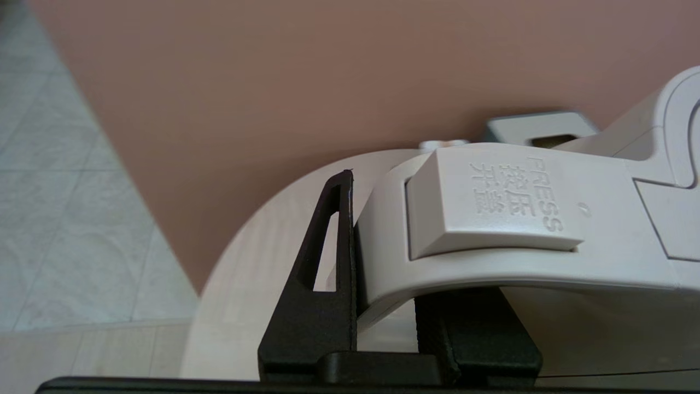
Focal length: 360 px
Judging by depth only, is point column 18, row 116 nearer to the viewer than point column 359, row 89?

Nope.

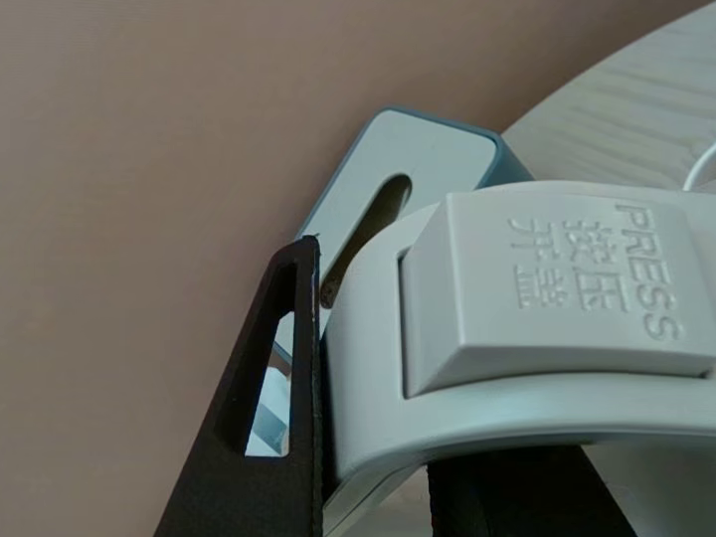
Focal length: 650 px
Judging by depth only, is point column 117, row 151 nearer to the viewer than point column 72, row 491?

Yep.

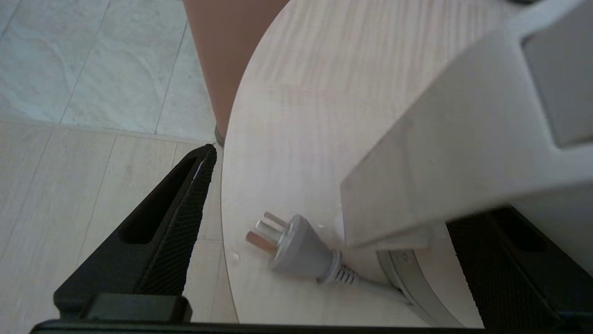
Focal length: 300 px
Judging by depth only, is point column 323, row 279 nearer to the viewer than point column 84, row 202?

Yep.

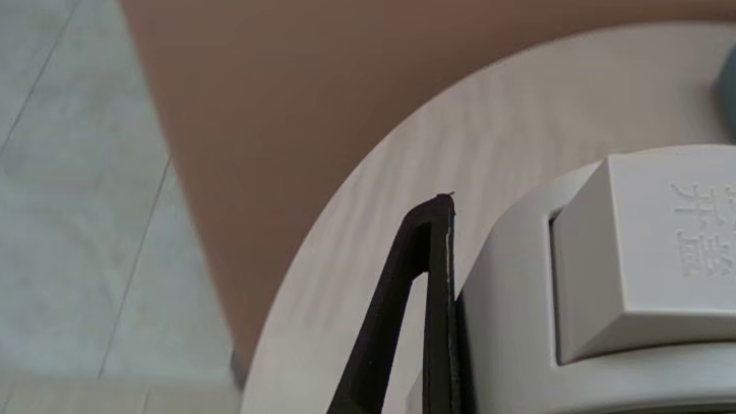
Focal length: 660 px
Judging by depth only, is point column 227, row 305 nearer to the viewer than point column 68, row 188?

Yep.

